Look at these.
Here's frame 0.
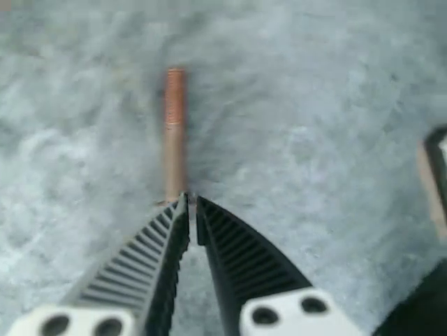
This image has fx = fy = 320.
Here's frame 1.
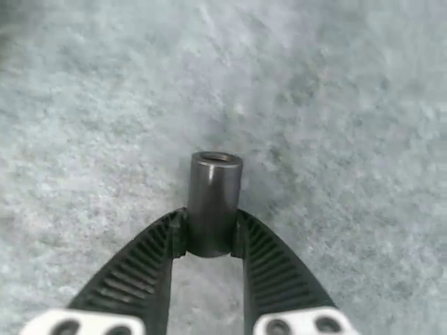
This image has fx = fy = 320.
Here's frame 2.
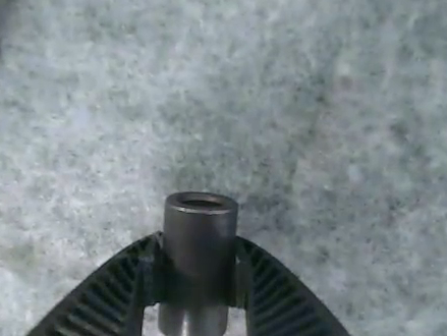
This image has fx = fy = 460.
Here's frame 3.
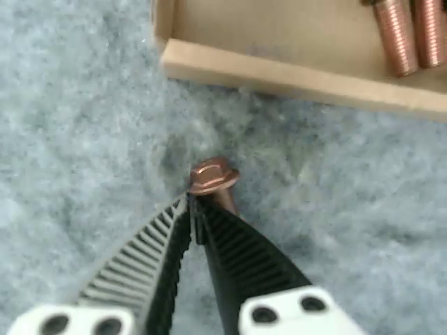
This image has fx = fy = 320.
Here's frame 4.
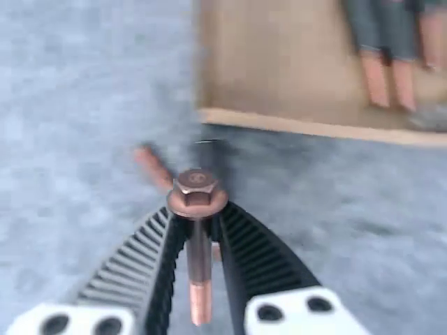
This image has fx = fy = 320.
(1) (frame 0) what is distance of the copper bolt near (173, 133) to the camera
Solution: 15.0 centimeters
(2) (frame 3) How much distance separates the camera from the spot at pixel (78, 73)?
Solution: 11.8 centimeters
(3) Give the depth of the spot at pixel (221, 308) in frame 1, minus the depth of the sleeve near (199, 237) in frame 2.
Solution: 2.5 centimeters
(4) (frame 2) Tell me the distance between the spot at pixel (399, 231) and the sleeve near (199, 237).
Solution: 5.8 centimeters
